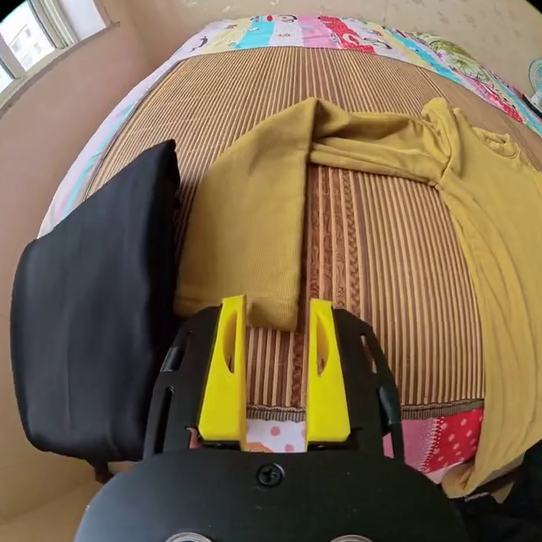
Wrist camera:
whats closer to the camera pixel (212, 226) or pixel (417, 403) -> pixel (417, 403)
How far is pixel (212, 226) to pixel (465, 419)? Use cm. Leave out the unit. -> 38.4
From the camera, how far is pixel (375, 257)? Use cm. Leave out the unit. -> 23.7
